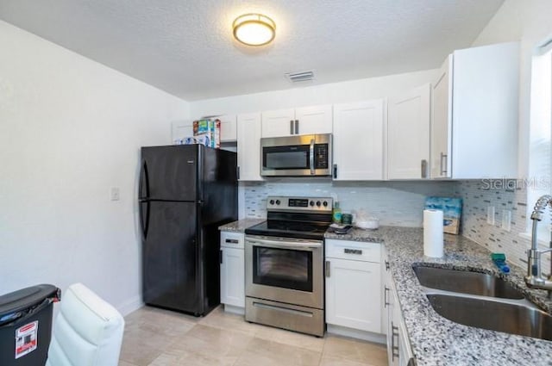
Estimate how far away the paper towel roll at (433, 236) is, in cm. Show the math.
Endpoints: (433, 209), (433, 258)
Physical size ≈ 29.7 cm
Size in pixels = 258 - 209 = 49 px
Focal length ≈ 250 px
Distance from the camera = focal length × physical size / size in pixels = 250 × 29.7 / 49 = 151.5 cm
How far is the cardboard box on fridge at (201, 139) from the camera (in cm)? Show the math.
Endpoints: (192, 136), (211, 136)
Physical size ≈ 20.2 cm
Size in pixels = 211 - 192 = 19 px
Distance from the camera = focal length × physical size / size in pixels = 250 × 20.2 / 19 = 265.8 cm
